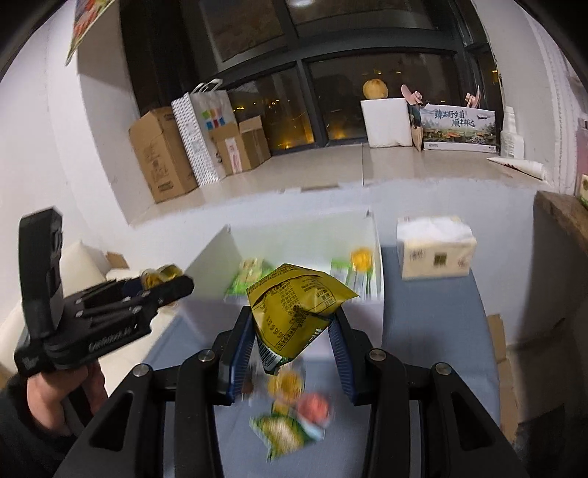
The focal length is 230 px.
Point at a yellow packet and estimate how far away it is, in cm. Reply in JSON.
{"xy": [293, 302], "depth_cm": 10.0}
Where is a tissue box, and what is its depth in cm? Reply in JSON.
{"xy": [433, 246], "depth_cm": 30.0}
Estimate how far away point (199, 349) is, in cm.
34.0
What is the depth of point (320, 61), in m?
0.685
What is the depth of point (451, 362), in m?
0.211
